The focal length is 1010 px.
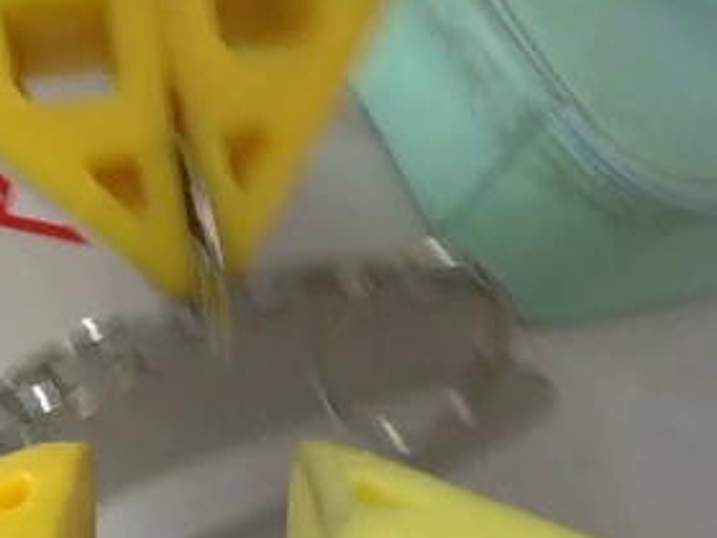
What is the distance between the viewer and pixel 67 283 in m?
0.33

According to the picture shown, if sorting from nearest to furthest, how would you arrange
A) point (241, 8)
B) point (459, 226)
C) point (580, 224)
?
point (241, 8)
point (580, 224)
point (459, 226)

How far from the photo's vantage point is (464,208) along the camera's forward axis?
0.40 m

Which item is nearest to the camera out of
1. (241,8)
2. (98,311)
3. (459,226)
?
(241,8)

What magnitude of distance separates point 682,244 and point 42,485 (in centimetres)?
33.9

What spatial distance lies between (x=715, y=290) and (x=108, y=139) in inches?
16.50

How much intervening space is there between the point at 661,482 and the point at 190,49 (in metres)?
0.35

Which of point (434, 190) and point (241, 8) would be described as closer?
point (241, 8)

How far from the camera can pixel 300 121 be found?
99mm

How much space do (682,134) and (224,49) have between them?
30.9 centimetres

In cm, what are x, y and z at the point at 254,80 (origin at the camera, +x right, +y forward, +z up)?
(-1.0, 9.6, 1.8)

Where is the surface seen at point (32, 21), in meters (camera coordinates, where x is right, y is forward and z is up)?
(-0.031, 0.090, 0.023)

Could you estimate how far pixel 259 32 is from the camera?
0.338 feet

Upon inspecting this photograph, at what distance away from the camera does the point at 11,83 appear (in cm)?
8.9

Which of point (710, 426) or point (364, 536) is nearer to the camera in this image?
point (364, 536)

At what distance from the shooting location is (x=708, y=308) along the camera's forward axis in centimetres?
47.6

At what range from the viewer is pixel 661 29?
1.348 feet

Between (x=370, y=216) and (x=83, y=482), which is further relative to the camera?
(x=370, y=216)

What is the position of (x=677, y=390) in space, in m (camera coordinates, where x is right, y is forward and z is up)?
(0.124, 0.439, -0.046)

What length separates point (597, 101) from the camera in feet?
1.21

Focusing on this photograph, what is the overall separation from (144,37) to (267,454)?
25.9cm

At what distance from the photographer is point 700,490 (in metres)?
0.41
